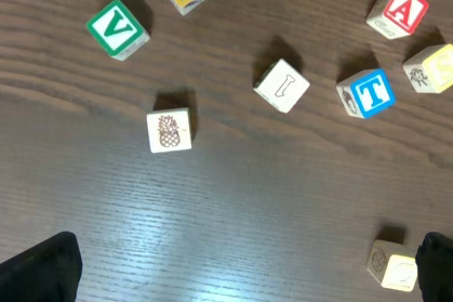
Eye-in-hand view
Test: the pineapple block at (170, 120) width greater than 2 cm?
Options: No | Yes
Yes
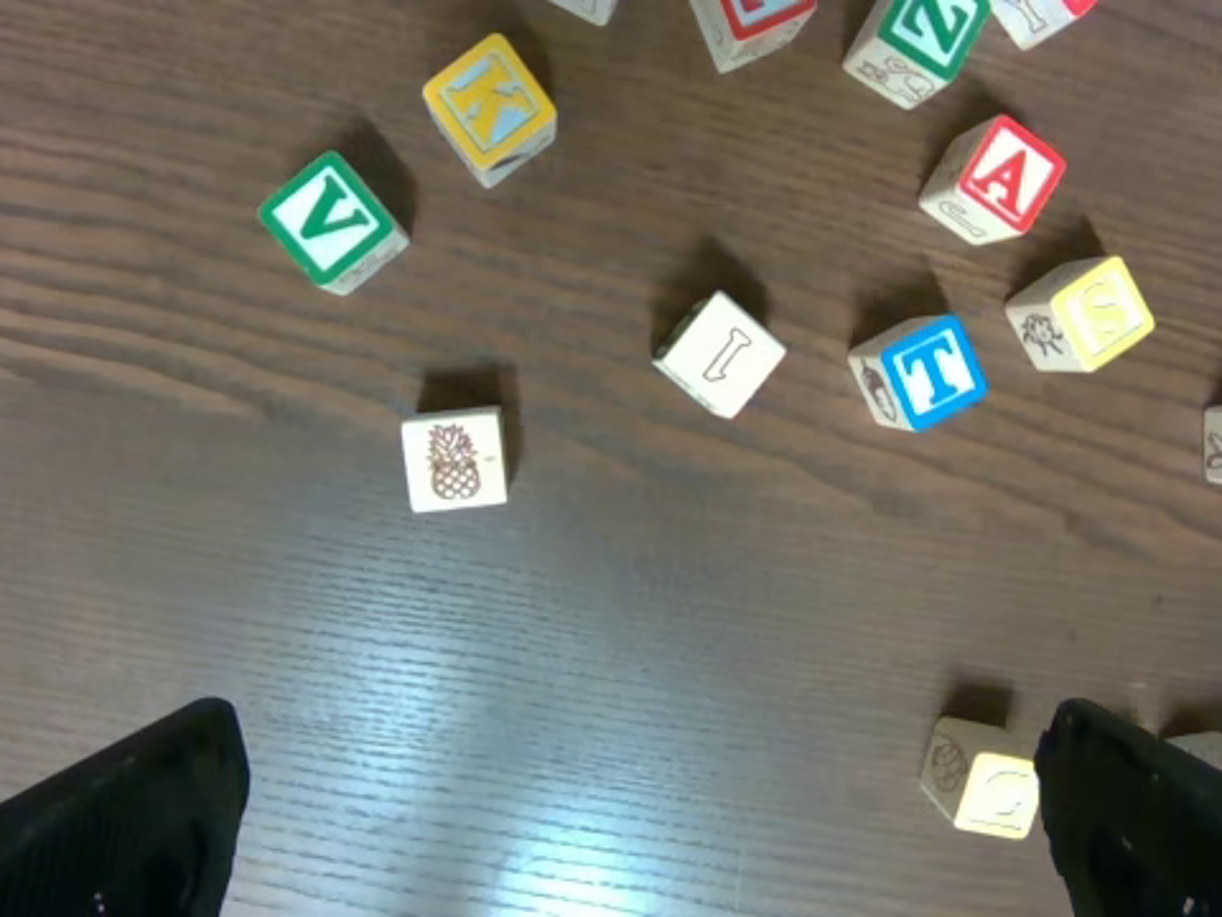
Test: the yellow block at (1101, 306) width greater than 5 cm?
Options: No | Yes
No
